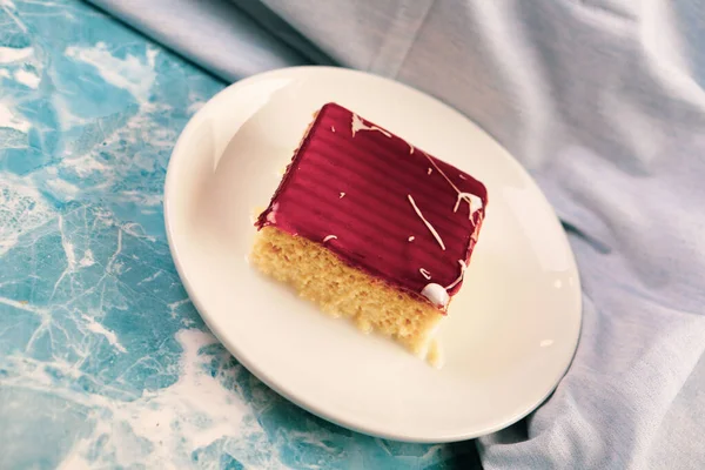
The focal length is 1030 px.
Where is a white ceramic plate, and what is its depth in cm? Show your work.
Position in the image: (330, 353)
Edges: (179, 145), (556, 381)
Span in pixels = √((556 - 179)² + (381 - 145)²) = 445 px
Real span ≈ 17.4 cm
Distance from the camera = focal length · real span / span in pixels = 1030 · 17.4 / 445 = 40.3 cm
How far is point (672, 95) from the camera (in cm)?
44.9
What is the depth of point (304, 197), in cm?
39.1
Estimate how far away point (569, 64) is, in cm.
45.4
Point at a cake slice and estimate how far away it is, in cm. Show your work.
Position in the image: (370, 228)
Edges: (295, 155), (448, 301)
Span in pixels = √((448 - 295)² + (301 - 155)²) = 211 px
Real span ≈ 8.1 cm
Distance from the camera = focal length · real span / span in pixels = 1030 · 8.1 / 211 = 39.5 cm
